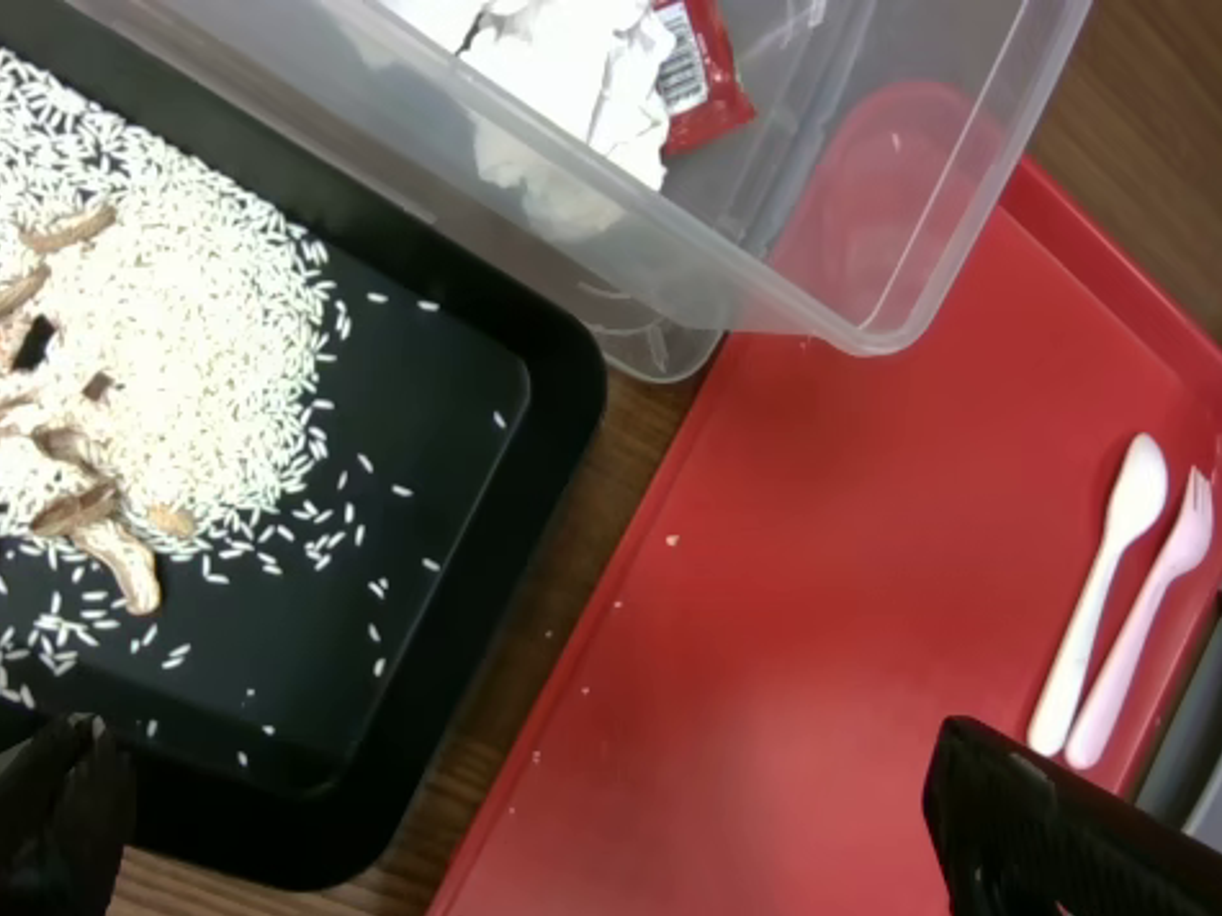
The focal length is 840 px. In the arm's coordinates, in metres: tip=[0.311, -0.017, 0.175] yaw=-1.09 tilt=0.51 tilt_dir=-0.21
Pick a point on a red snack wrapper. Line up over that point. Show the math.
Red snack wrapper: pixel (708, 104)
Where the gripper would land: (333, 532)
Offset right in the image: about 0.126 m
Offset up in the image: about 0.146 m
Image right, in the arm's axes = (cos(yaw), sin(yaw)) = (cos(-1.09), sin(-1.09)) = (0.462, -0.887)
Image up, in the arm's axes = (-sin(yaw), cos(yaw)) = (0.887, 0.462)
Move = offset right * image right + offset up * image up = 0.126 * (0.462, -0.887) + 0.146 * (0.887, 0.462) = (0.188, -0.044) m
Target = tip + move = (0.311, -0.017) + (0.188, -0.044) = (0.499, -0.061) m
Distance to move = sqrt(0.188^2 + (-0.044)^2) = 0.193 m
Already lined up (within 0.02 m)? 0.193 >= 0.02, so no
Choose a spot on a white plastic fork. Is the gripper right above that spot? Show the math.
White plastic fork: pixel (1192, 528)
Where the gripper would land: (333, 532)
Offset right in the image: about 0.405 m
Offset up in the image: about -0.015 m
Image right, in the arm's axes = (cos(yaw), sin(yaw)) = (cos(-1.09), sin(-1.09)) = (0.462, -0.887)
Image up, in the arm's axes = (-sin(yaw), cos(yaw)) = (0.887, 0.462)
Move = offset right * image right + offset up * image up = 0.405 * (0.462, -0.887) + (-0.015) * (0.887, 0.462) = (0.174, -0.366) m
Target = tip + move = (0.311, -0.017) + (0.174, -0.366) = (0.485, -0.383) m
Distance to move = sqrt(0.174^2 + (-0.366)^2) = 0.405 m
Lined up (within 0.02 m)? 0.405 >= 0.02, so no
